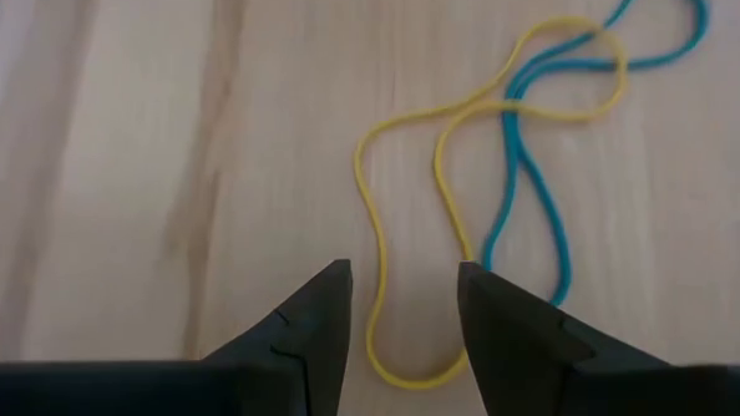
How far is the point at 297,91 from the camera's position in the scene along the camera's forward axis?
13.1 cm

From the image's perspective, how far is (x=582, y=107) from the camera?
0.136m

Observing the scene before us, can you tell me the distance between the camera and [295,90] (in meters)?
0.131

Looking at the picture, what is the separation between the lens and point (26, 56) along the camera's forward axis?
127mm

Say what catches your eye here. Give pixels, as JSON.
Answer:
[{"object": "yellow rubber band", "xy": [371, 218]}]

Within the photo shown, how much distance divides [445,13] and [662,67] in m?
0.079

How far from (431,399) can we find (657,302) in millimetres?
77

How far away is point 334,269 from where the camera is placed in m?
0.098

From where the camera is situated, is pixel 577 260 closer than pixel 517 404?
No

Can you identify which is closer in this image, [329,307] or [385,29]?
[329,307]

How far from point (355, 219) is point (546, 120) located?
2.85 inches

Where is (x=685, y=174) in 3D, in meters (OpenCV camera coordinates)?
(0.106, -0.011, 0.134)

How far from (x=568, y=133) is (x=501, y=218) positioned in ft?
0.127

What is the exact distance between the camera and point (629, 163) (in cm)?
13.4

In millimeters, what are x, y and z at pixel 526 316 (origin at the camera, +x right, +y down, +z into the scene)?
(29, 20, 74)

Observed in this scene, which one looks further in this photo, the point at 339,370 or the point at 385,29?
the point at 385,29

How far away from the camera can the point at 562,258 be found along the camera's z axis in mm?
125

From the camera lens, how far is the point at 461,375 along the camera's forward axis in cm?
11.7
